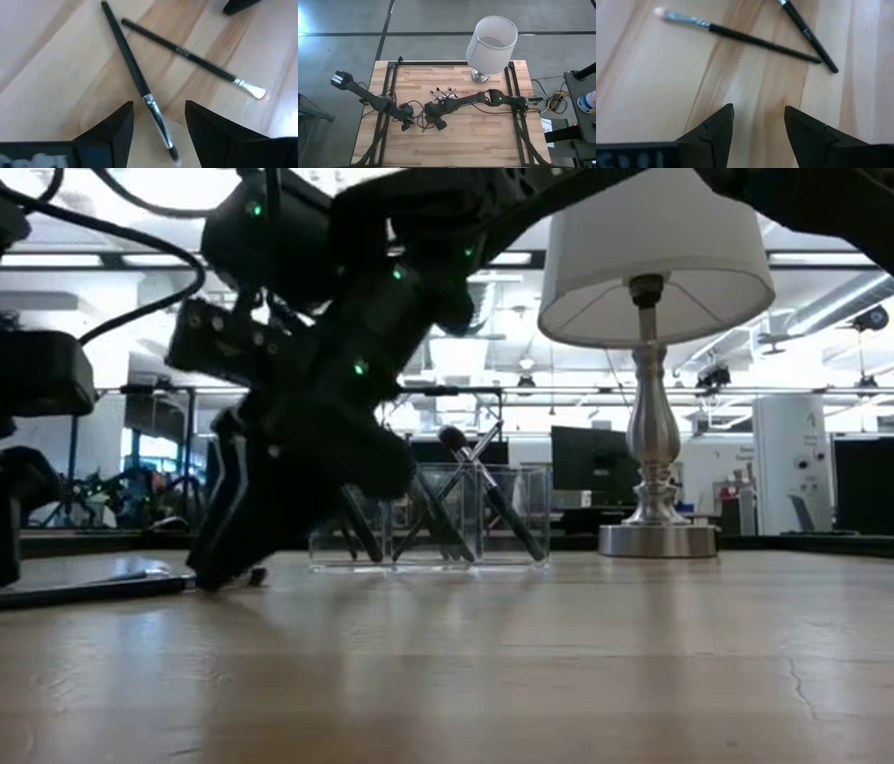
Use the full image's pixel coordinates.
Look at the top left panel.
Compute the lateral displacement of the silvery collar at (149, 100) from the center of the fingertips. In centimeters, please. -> left 0.9 centimetres
